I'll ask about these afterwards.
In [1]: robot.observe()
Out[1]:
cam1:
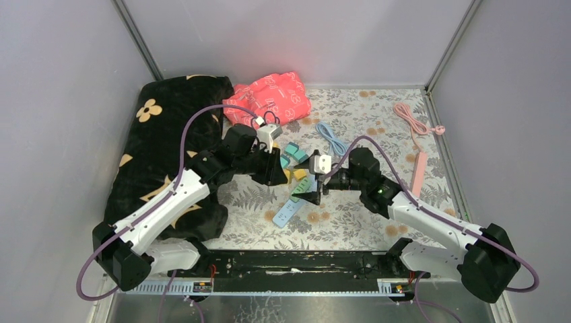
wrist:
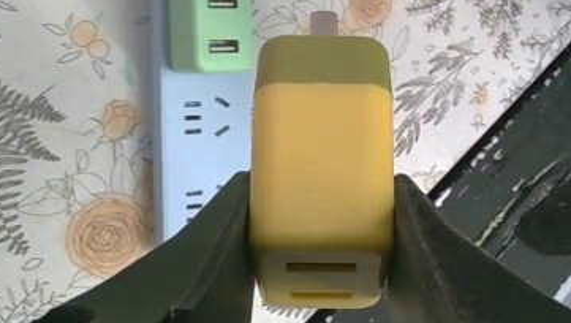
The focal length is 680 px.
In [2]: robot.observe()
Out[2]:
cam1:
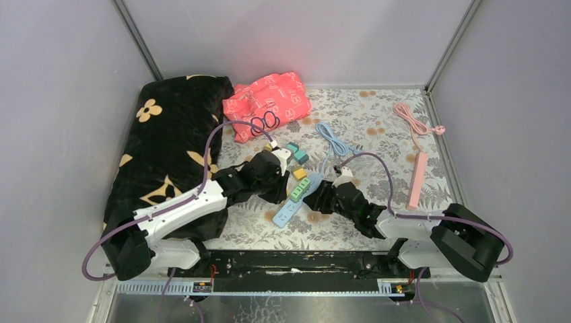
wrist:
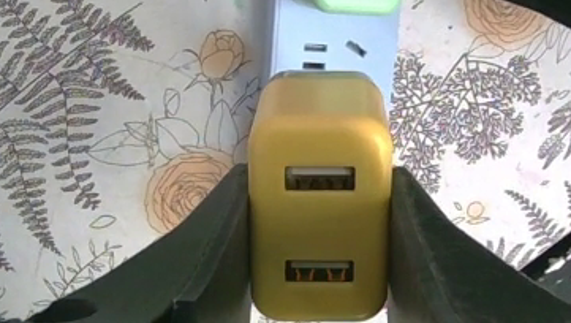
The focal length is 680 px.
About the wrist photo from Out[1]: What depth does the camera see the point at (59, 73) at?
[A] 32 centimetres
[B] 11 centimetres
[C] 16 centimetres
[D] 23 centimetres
A
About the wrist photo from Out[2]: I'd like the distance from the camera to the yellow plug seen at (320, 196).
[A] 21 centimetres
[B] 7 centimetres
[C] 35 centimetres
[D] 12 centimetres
D
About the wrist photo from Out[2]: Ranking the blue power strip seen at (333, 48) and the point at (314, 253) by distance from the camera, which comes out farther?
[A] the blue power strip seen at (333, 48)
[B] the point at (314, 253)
A
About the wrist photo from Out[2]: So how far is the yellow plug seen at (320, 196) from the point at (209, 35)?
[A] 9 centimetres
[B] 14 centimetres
B
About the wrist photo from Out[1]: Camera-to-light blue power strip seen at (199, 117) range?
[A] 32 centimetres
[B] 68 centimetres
A
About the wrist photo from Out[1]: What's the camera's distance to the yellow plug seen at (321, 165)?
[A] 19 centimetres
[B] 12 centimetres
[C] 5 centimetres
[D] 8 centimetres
B
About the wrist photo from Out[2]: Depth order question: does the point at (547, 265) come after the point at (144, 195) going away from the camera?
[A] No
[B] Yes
B
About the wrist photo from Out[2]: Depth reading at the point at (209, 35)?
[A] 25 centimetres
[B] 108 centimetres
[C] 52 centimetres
A
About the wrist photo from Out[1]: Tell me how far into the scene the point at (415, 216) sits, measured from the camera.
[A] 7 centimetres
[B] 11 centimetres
B
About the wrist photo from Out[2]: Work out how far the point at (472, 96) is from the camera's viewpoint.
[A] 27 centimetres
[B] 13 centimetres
A
